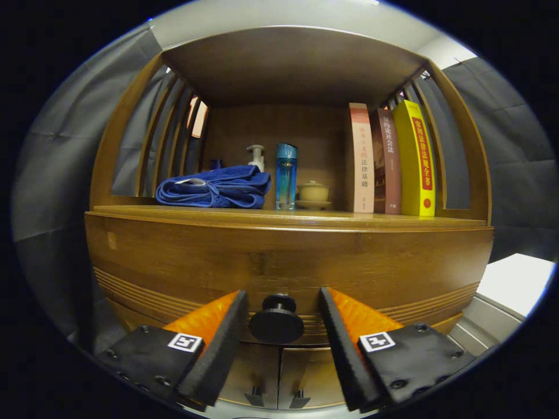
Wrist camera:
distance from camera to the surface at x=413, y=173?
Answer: Approximately 302 millimeters.
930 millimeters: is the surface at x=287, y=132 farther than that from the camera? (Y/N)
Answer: N.
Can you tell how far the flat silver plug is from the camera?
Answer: The camera can't see the flat silver plug from here.
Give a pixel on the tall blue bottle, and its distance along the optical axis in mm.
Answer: x=285, y=176, 488 millimeters
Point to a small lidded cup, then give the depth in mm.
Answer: x=313, y=193, 466 millimeters
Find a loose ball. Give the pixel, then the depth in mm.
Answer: This photo doesn't show any loose ball.
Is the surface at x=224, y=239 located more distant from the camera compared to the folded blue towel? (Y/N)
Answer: N.
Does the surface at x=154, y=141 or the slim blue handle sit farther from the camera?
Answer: There isn't a slim blue handle in this view.
